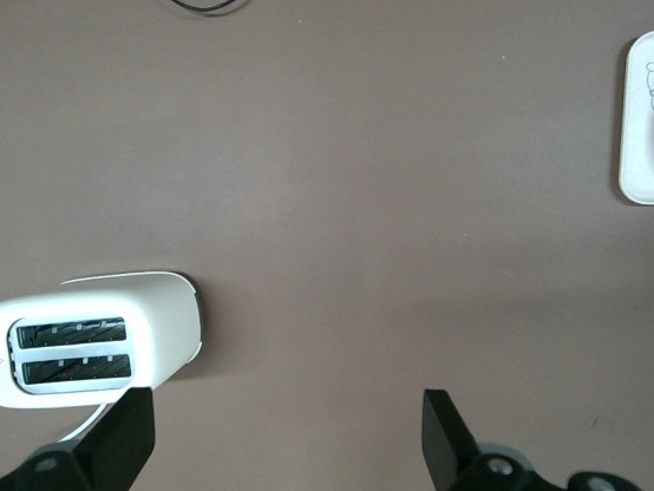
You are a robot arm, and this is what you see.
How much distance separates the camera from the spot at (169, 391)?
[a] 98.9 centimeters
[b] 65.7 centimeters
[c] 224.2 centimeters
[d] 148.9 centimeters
[b] 65.7 centimeters
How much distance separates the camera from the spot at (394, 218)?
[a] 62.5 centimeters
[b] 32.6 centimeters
[a] 62.5 centimeters
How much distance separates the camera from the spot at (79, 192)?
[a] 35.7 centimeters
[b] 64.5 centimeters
[b] 64.5 centimeters
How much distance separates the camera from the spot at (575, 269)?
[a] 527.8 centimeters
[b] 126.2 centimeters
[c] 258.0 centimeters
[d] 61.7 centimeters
[d] 61.7 centimeters
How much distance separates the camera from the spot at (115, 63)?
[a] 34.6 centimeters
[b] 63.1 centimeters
[b] 63.1 centimeters
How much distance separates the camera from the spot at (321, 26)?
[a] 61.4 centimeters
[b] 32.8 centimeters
[a] 61.4 centimeters
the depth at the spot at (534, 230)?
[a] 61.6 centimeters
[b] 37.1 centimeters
[a] 61.6 centimeters
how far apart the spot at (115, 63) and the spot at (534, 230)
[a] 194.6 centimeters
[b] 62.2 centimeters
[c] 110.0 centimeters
[b] 62.2 centimeters
